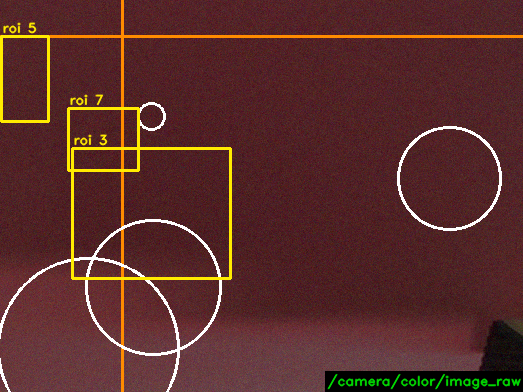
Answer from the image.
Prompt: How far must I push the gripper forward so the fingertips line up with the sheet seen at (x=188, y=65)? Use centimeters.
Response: 1.1

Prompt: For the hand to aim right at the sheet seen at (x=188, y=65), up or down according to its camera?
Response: up

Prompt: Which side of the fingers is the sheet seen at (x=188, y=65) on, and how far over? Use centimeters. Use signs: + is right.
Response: -0.4

